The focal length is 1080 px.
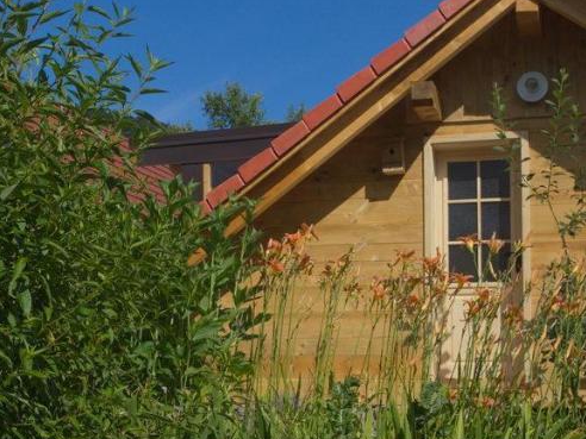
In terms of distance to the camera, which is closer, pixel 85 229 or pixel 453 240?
pixel 85 229

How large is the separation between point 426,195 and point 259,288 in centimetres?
477

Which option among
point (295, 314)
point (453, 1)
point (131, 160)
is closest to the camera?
point (131, 160)

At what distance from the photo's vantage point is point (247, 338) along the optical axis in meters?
5.38

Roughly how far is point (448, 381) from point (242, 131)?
14278 millimetres

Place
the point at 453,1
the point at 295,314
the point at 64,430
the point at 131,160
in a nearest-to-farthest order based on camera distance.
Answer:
the point at 64,430, the point at 131,160, the point at 295,314, the point at 453,1

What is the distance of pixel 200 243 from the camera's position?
5.44 meters

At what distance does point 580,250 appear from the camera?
933 centimetres

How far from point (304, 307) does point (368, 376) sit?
0.74 meters

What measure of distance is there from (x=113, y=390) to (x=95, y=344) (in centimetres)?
20

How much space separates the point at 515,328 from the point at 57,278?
309cm

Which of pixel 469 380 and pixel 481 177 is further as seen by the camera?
pixel 481 177

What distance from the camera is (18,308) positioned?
4141mm

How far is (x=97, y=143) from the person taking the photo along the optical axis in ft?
15.4

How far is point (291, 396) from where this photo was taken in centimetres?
576

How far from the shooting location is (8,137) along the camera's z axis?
4.43 meters

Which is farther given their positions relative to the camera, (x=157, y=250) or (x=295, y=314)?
(x=295, y=314)

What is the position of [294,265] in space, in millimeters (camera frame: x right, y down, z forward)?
(7, 260, 6012)

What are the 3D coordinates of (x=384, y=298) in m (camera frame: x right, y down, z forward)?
(0.50, 0.44, 6.04)

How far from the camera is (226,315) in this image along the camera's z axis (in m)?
5.14

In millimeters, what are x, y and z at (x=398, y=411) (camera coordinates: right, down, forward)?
(520, 951, 5361)

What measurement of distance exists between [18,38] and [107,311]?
45.7 inches

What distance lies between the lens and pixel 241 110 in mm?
48065
